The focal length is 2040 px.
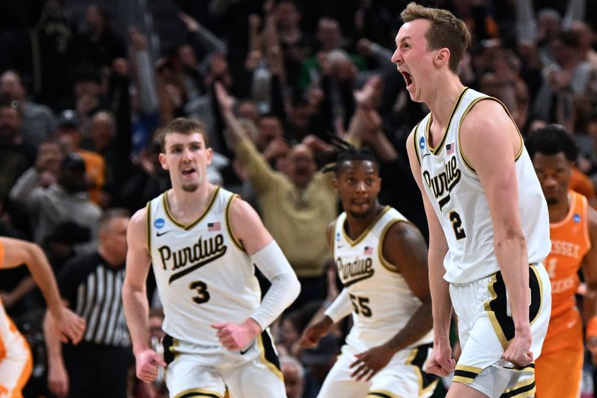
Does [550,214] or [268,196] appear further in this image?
[268,196]

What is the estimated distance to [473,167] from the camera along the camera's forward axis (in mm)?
8234

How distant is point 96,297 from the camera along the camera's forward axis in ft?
55.7

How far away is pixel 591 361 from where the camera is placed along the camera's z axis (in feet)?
57.4

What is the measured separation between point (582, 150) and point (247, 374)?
977 cm

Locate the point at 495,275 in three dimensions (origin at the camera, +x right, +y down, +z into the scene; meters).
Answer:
(0.80, 0.31, 8.31)

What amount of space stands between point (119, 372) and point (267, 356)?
5367mm

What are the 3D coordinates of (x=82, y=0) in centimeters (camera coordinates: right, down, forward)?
(-309, -284, 2922)

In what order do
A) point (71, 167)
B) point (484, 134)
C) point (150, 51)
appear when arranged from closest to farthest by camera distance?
1. point (484, 134)
2. point (71, 167)
3. point (150, 51)

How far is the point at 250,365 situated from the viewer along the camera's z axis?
11555mm

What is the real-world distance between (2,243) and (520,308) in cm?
525

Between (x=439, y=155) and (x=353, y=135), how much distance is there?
10.8 metres

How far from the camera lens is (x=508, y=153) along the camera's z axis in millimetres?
8024

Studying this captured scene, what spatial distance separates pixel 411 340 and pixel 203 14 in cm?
1753

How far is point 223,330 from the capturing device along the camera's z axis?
10.9 meters

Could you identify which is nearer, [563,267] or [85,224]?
[563,267]

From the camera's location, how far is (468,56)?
75.5ft

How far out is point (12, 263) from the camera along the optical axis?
12515mm

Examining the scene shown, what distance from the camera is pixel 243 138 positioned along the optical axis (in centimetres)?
1992

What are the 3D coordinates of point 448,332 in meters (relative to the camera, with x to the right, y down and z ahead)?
(0.68, 0.61, 9.26)

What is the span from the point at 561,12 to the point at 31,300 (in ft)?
40.8

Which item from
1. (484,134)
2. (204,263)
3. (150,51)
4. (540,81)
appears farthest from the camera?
(150,51)

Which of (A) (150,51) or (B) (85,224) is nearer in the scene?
(B) (85,224)
